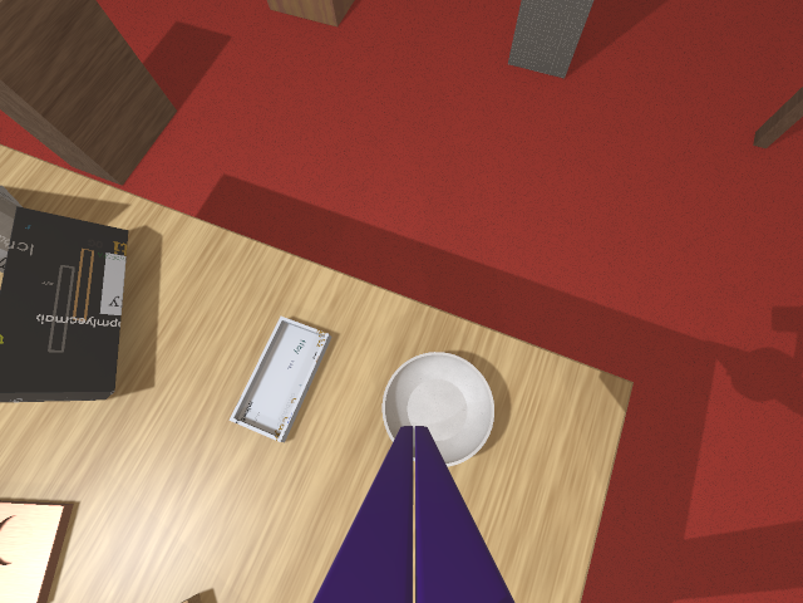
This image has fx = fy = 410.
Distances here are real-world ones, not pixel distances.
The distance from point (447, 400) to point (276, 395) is 14.1 cm.
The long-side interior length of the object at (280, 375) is 8.7 cm.
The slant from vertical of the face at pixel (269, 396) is 90°.
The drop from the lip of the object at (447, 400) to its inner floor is 1.7 cm.
